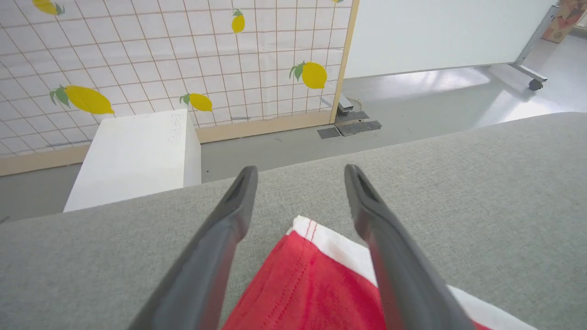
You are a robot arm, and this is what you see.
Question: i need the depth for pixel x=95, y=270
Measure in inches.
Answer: 6.0 inches

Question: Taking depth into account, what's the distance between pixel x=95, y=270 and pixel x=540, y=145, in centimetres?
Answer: 47.8 centimetres

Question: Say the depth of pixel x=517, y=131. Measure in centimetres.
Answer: 29.1 centimetres

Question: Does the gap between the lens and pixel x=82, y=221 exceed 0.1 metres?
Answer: yes

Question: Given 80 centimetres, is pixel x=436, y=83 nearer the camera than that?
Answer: no

